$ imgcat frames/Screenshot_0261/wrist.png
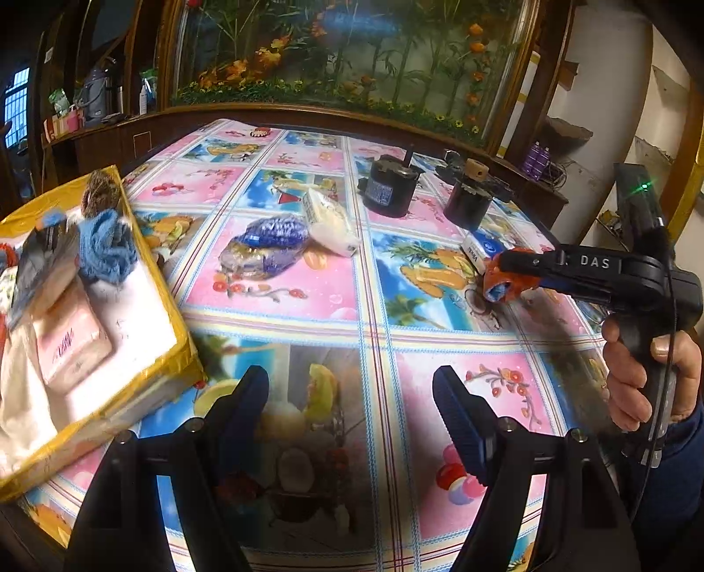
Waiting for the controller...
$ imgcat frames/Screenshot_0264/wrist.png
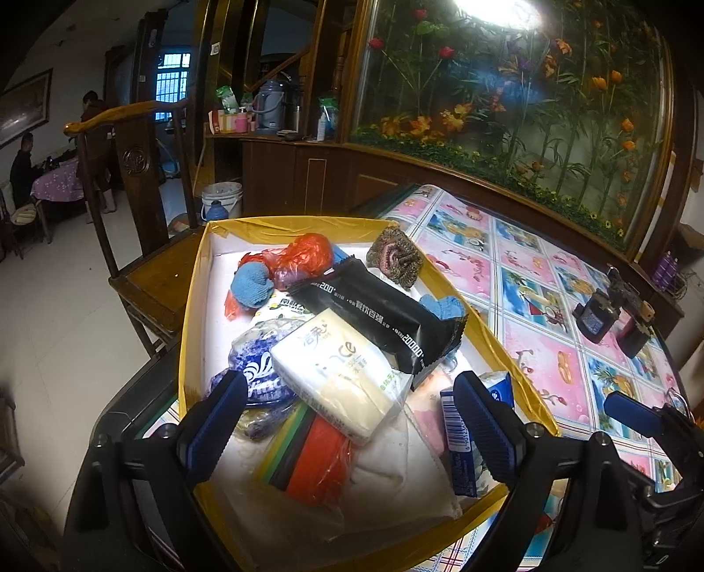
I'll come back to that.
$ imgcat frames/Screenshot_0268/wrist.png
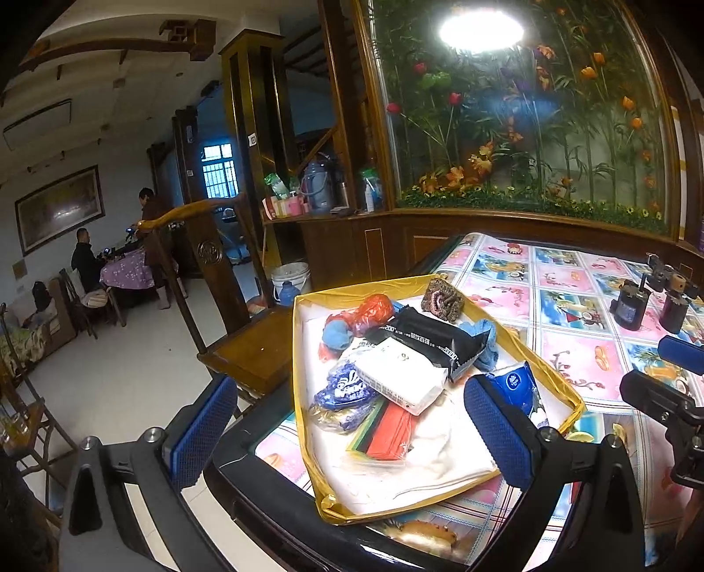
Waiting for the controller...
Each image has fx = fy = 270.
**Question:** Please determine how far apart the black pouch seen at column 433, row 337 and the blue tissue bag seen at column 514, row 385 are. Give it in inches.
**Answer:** around 3.7 inches

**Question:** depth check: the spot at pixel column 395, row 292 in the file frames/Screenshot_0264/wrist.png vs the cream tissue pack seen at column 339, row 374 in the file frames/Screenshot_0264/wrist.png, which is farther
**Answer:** the spot at pixel column 395, row 292 in the file frames/Screenshot_0264/wrist.png

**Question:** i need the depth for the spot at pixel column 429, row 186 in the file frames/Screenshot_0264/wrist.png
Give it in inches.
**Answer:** around 26.1 inches

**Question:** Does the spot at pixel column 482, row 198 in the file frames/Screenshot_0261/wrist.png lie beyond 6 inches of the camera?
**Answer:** yes

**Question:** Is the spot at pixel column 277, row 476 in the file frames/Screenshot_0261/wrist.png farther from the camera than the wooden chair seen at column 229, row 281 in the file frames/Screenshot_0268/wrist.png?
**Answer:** no

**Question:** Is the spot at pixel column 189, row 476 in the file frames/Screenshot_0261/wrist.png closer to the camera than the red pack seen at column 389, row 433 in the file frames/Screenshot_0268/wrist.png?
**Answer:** yes

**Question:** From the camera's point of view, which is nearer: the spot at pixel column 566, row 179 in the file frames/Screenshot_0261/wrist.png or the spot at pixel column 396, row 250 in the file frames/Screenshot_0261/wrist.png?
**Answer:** the spot at pixel column 396, row 250 in the file frames/Screenshot_0261/wrist.png

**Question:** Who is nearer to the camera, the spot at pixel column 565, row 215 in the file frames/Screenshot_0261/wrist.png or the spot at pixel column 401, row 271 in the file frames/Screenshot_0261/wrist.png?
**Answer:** the spot at pixel column 401, row 271 in the file frames/Screenshot_0261/wrist.png

